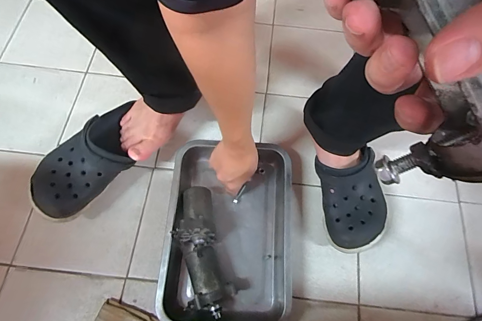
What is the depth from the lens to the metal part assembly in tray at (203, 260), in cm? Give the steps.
Edge pixels: (189, 187), (216, 319)
True size parallel to the image plane ≈ 22.2 cm
Apparent size = √((216 - 189)² + (319 - 187)²) = 135 px
Focal length ≈ 310 px
Depth = focal length · true size / apparent size = 310 · 22.2 / 135 = 51.0 cm
